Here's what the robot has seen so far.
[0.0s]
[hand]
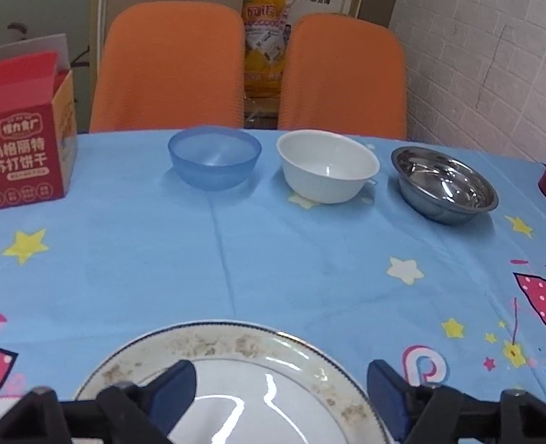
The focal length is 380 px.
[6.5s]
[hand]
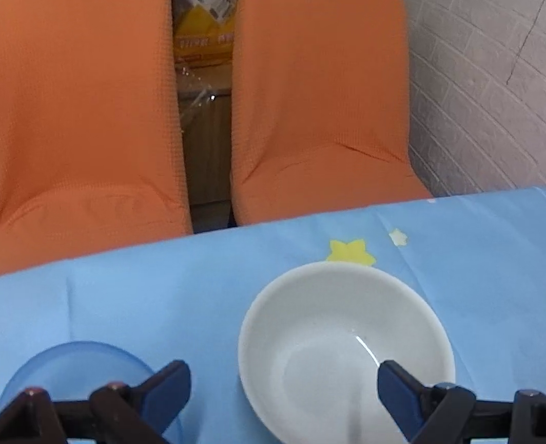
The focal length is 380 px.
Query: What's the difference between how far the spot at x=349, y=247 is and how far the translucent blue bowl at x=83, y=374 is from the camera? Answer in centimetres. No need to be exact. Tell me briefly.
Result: Roughly 12 cm.
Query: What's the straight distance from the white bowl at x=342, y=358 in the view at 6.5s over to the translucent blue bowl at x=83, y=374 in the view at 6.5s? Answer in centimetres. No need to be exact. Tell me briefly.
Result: It's about 16 cm.
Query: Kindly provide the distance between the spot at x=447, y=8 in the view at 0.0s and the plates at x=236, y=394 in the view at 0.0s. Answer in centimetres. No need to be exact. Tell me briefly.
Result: Approximately 125 cm.
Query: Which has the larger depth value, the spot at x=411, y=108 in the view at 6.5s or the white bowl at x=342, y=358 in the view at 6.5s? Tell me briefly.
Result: Farther: the spot at x=411, y=108 in the view at 6.5s
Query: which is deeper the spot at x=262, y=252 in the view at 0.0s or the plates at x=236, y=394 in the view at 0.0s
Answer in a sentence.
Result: The spot at x=262, y=252 in the view at 0.0s is further away.
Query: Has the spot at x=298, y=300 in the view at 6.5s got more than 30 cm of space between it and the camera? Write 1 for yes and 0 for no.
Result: 0
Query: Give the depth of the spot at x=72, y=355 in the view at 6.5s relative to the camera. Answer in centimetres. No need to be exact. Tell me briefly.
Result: Roughly 17 cm.
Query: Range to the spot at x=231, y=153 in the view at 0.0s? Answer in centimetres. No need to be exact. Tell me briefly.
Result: I'd estimate 45 cm.
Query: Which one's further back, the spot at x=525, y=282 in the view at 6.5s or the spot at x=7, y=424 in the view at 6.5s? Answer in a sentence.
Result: The spot at x=525, y=282 in the view at 6.5s is further away.
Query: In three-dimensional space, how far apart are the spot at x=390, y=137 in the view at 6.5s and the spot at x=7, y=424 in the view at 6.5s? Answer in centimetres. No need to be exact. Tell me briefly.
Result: 82 cm or so.
